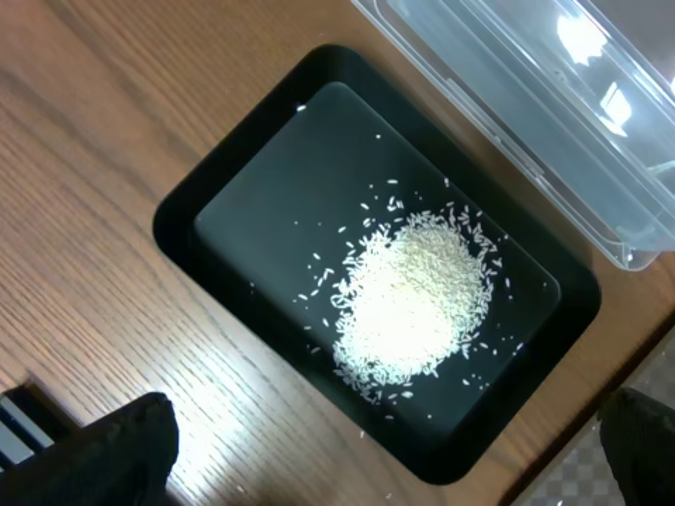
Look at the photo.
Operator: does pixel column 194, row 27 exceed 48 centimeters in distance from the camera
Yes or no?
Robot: No
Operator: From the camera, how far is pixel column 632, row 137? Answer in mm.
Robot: Approximately 347 millimeters
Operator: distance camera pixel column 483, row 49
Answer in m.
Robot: Approximately 0.282 meters
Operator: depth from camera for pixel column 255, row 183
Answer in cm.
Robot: Approximately 34.9 centimeters
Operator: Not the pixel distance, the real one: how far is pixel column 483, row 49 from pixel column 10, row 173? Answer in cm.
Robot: Approximately 34.1 centimeters
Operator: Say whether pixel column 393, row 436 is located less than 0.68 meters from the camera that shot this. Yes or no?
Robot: Yes
